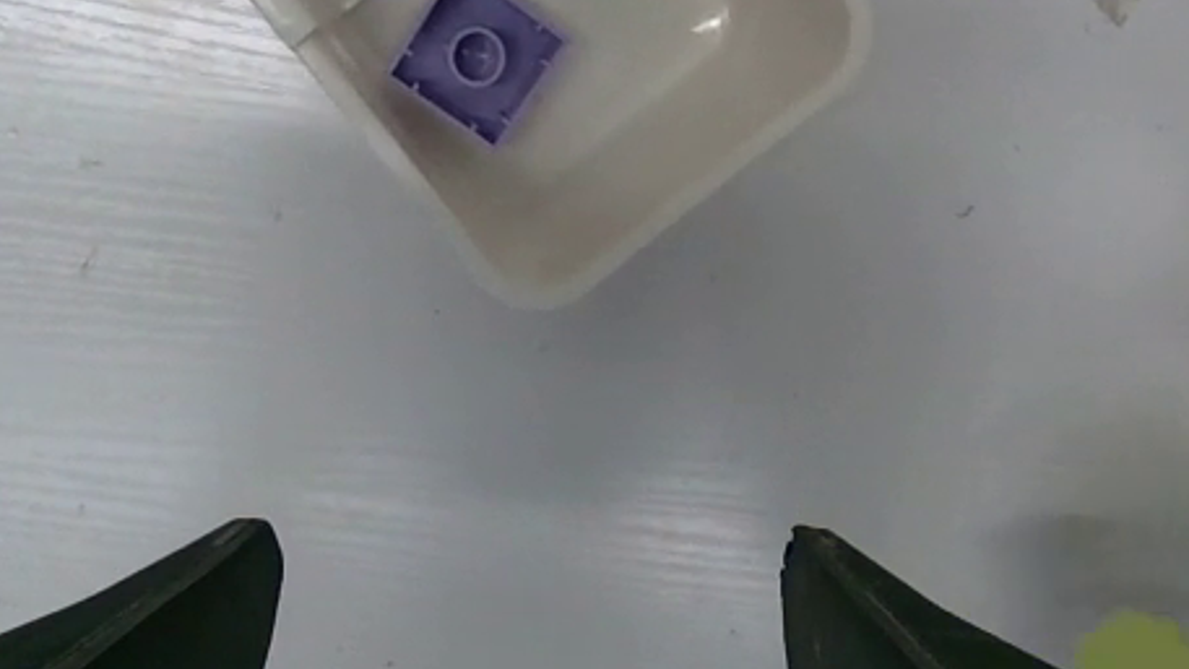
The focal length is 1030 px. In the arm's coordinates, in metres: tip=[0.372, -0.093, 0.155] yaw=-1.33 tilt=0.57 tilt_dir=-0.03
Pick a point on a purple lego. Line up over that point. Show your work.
Purple lego: at (477, 58)
Going straight down, the gripper lands at: (448, 327)
Error right in the image ≈ 0.007 m
Error up in the image ≈ 0.069 m
Image right, in the arm's axes = (cos(yaw), sin(yaw)) = (cos(-1.33), sin(-1.33)) = (0.238, -0.971)
Image up, in the arm's axes = (-sin(yaw), cos(yaw)) = (0.971, 0.238)
Move = error right × image right + error up × image up = 0.007 × (0.238, -0.971) + 0.069 × (0.971, 0.238) = (0.069, 0.010) m
Target = tip + move = (0.372, -0.093) + (0.069, 0.010) = (0.441, -0.083) m
Distance to move = √(0.069² + 0.010²) = 0.070 m
Lined up before moving (within 0.02 m)? 0.070 ≥ 0.02, so no
